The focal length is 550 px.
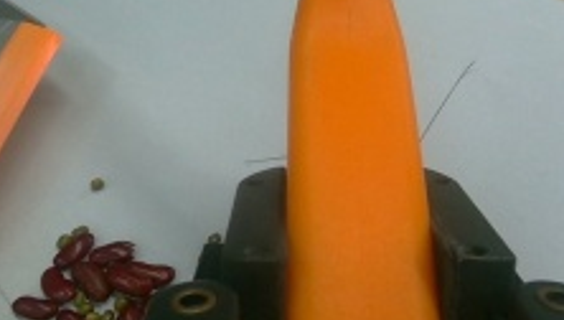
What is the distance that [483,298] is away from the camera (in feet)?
0.245

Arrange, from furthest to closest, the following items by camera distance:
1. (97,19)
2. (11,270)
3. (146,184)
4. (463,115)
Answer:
1. (97,19)
2. (463,115)
3. (146,184)
4. (11,270)

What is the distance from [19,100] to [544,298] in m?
0.201

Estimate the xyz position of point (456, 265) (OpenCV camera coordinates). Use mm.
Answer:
(24, 15, 75)

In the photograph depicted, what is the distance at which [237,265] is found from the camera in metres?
0.077

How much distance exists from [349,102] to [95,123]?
0.162 m

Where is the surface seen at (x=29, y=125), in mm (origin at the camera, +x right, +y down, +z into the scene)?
(-106, -14, 235)

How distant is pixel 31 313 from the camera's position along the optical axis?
0.592 feet

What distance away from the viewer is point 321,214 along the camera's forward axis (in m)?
0.087

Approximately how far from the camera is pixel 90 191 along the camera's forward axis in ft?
0.702

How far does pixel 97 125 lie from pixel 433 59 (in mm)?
158

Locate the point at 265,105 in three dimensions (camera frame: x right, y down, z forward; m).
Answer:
(-0.007, -0.024, 0.245)

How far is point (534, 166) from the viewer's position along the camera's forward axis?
0.228m

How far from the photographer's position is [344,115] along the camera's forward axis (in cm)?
10.0

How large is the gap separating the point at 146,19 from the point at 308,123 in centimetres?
20.4

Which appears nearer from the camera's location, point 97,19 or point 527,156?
point 527,156

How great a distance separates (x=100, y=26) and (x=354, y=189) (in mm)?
222

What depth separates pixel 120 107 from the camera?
24.2cm

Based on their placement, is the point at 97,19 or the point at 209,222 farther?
the point at 97,19

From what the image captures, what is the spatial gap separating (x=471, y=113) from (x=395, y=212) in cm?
17.4

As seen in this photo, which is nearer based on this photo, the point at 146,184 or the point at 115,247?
the point at 115,247

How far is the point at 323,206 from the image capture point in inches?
3.48

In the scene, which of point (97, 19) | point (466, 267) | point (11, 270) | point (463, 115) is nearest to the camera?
point (466, 267)
